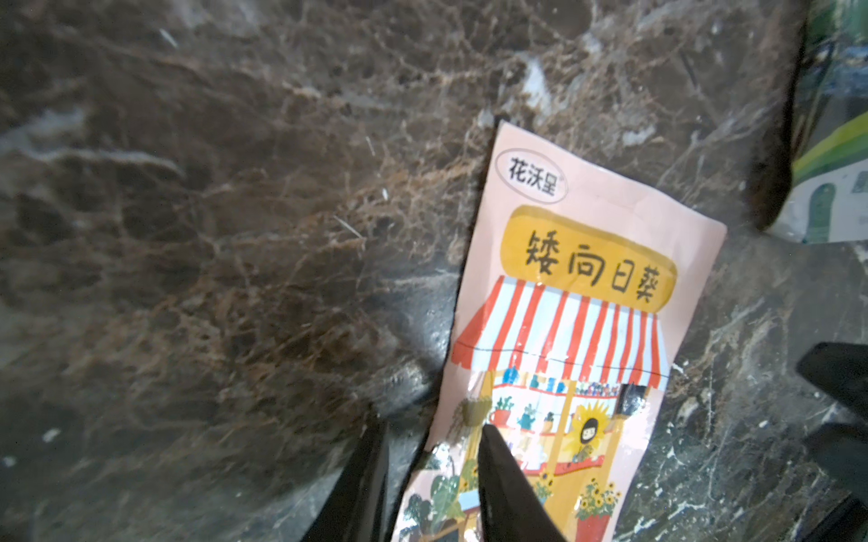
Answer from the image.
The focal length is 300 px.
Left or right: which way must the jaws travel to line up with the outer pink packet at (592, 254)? Right.
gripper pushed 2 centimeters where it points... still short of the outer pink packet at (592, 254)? Yes.
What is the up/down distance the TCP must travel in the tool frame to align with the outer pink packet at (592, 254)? 4 centimeters up.
